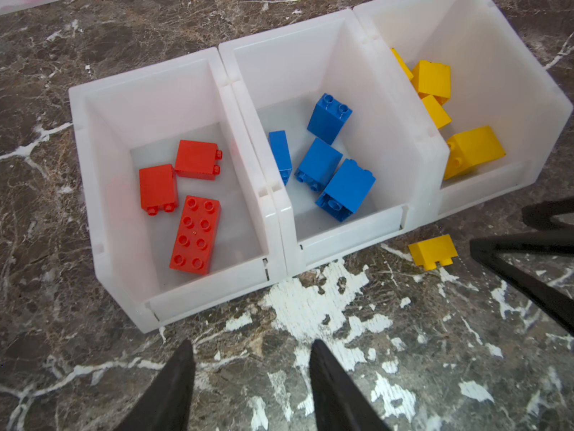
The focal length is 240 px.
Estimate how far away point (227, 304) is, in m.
0.221
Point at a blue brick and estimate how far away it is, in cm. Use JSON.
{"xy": [347, 190], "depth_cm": 21.2}
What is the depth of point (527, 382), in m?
0.206
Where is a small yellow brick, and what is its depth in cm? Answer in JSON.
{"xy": [476, 147], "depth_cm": 22.4}
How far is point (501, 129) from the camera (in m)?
0.223
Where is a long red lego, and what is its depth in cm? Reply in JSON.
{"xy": [191, 256], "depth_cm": 21.3}
